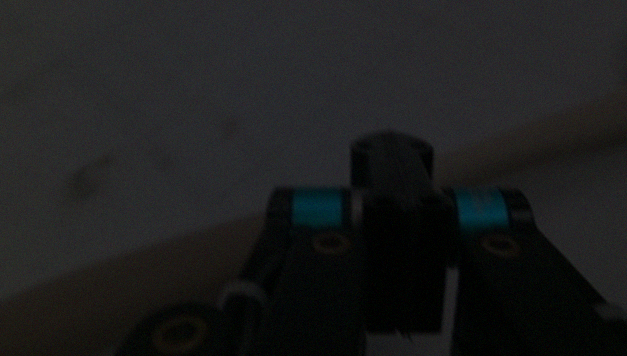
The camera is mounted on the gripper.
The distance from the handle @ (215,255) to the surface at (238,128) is 6.2cm.
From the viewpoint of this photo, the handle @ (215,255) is 13.2cm away.
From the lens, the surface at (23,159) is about 18.7cm away.
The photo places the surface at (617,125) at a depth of 14.6cm.
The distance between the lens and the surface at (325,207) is 8.0cm.
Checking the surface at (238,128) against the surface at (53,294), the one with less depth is the surface at (53,294).
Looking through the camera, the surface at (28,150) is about 19.0cm away.
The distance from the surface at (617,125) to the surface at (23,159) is 22.3cm.
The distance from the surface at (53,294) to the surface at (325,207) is 9.1cm.
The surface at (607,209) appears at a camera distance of 13.4cm.
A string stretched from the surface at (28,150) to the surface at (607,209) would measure 21.5cm.
